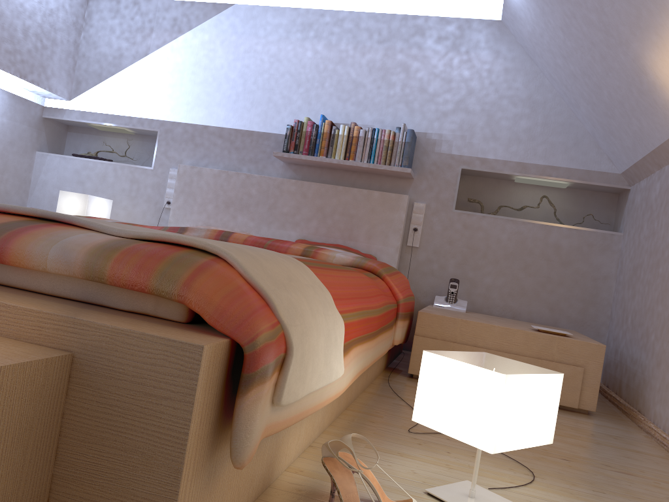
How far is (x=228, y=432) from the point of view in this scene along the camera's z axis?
38.3 inches

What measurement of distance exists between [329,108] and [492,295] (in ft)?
5.44

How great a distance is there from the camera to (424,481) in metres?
1.45

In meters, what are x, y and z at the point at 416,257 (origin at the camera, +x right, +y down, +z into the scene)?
(0.53, 0.04, 3.78)

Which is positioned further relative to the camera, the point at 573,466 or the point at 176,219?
the point at 176,219

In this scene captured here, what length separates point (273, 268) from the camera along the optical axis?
1.17m

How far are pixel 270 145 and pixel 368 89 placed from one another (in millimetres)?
780

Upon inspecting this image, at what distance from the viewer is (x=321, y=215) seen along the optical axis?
3.84 meters

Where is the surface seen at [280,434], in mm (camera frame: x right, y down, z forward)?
(-119, 406, 1282)

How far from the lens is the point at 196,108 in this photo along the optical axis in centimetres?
420

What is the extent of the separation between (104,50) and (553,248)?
3.54m

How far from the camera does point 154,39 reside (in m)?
4.31

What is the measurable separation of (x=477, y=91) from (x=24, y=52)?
3.07m

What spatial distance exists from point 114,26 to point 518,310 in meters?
3.59

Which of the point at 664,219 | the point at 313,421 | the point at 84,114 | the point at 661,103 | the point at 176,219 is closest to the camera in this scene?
the point at 313,421

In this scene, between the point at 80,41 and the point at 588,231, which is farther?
the point at 80,41

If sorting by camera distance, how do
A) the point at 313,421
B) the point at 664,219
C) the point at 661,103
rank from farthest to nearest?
the point at 664,219 → the point at 661,103 → the point at 313,421

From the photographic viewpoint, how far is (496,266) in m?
3.66

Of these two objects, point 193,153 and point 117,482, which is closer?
point 117,482

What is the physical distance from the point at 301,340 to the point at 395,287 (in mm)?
1666

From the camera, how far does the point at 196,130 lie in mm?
4193

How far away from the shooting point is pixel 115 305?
102 cm

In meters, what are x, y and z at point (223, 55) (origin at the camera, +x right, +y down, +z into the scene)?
(-0.80, -1.41, 4.17)
